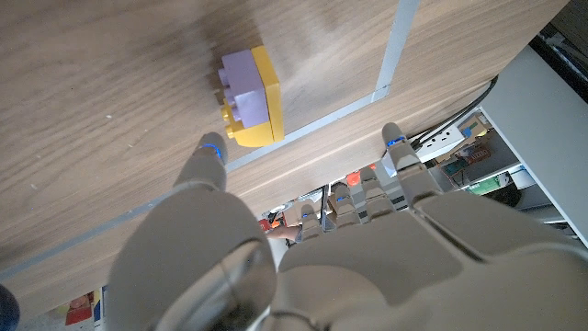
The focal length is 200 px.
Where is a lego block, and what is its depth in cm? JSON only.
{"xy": [240, 76], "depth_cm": 12.4}
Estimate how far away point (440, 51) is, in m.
0.209
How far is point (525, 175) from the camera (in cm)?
109.4
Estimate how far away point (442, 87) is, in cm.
28.2
